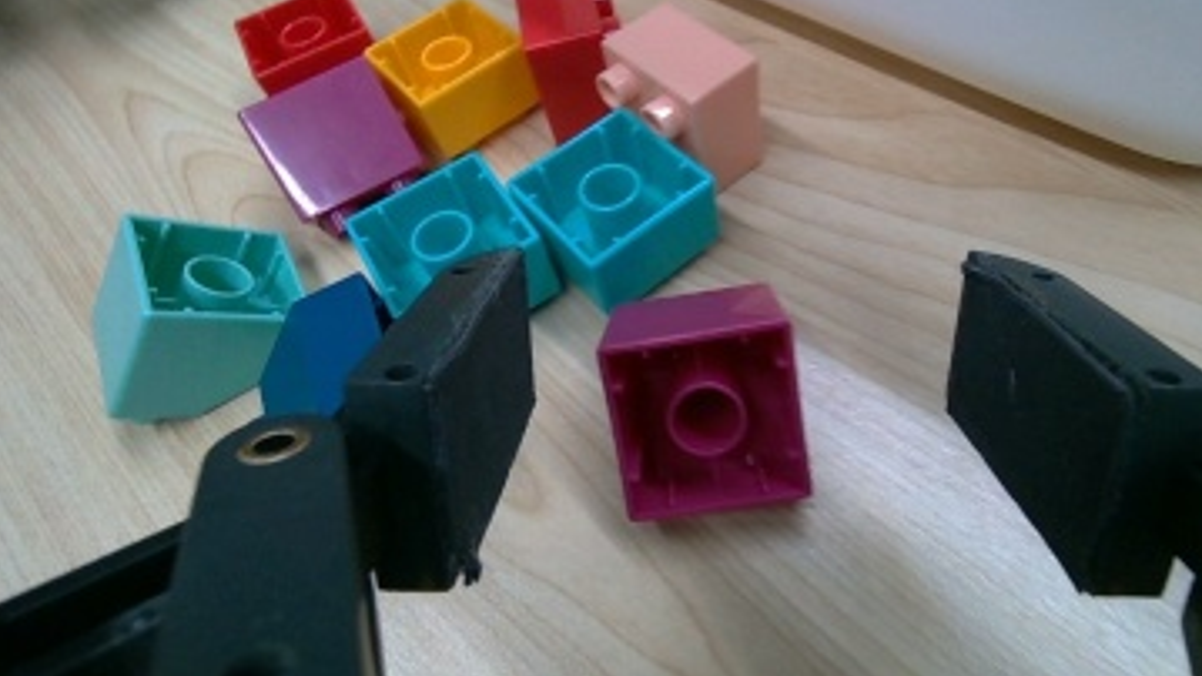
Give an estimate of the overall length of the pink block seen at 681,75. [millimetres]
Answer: 41
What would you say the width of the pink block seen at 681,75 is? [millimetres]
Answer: 25
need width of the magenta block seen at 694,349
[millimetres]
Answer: 31
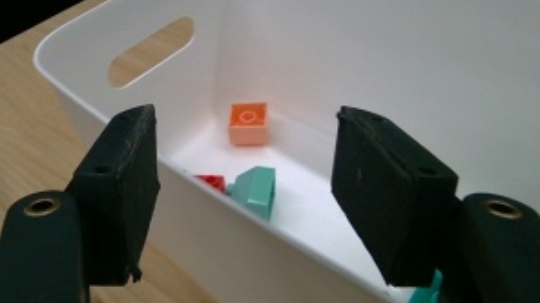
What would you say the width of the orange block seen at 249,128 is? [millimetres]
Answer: 32
